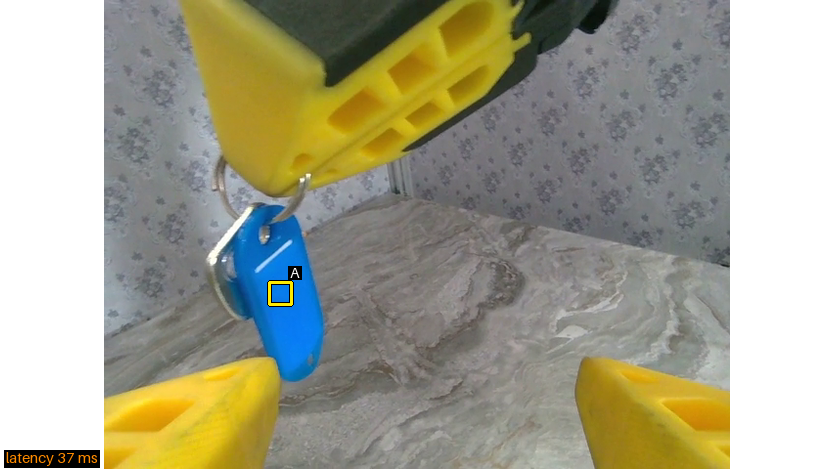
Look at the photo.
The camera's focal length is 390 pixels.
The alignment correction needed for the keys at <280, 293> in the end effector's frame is 31 millimetres left and 25 millimetres up.
